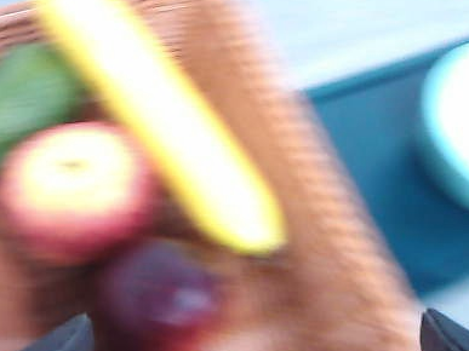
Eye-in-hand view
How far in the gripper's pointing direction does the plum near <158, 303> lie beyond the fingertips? 10.0cm
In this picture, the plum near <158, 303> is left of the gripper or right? left
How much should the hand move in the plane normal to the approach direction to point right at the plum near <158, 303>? 4.4cm left, 5.5cm down
